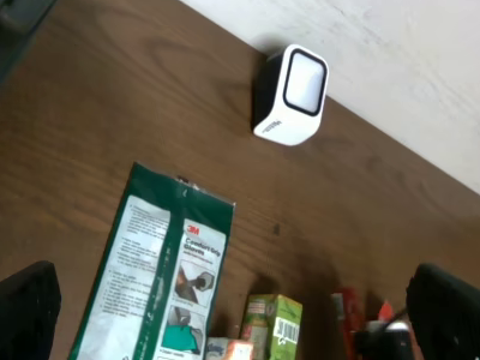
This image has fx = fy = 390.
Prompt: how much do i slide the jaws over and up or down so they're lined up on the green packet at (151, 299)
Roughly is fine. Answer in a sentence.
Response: Move the gripper 0.08 meters left and 0.24 meters down.

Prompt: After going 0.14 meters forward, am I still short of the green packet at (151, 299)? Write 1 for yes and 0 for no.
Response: 1

